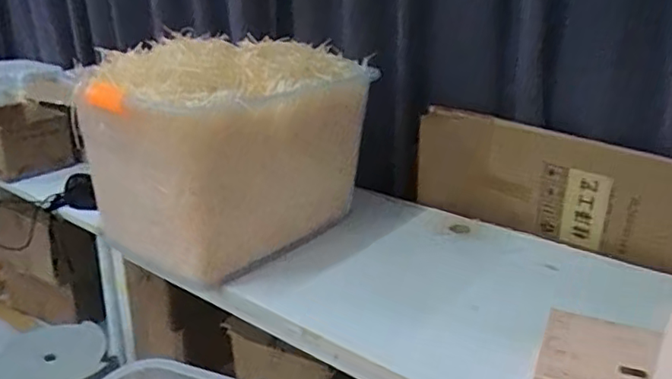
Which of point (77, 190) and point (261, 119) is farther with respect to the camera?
point (77, 190)

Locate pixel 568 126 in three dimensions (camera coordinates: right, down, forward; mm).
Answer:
(641, -173, 1597)

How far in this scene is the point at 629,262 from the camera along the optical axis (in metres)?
1.47

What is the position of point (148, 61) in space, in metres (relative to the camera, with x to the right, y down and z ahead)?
(-0.437, -0.298, 1.349)

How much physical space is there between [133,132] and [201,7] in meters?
1.09

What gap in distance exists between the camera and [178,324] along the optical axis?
218.7 centimetres

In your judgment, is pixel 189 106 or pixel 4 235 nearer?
pixel 189 106

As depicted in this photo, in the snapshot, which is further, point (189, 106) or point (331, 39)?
point (331, 39)

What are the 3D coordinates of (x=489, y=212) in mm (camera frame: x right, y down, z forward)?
(487, 73, 1830)

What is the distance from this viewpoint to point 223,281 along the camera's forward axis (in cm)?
127.2

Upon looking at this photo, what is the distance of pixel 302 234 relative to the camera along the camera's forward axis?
155.6cm

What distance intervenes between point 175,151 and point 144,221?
219 mm

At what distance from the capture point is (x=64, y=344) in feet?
5.04

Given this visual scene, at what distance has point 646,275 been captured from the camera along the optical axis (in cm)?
144.6

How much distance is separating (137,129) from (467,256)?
0.94 metres

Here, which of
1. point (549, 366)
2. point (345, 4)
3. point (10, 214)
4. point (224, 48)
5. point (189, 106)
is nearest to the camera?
point (549, 366)

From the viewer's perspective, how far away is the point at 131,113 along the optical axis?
4.066 ft

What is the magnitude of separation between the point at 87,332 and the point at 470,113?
4.066 feet

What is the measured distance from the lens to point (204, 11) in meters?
2.16

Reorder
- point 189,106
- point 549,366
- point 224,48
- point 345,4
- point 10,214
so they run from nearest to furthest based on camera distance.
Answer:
1. point 549,366
2. point 189,106
3. point 224,48
4. point 345,4
5. point 10,214

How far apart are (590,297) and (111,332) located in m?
1.39

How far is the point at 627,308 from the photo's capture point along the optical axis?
1.46 metres

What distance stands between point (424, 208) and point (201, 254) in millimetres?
773
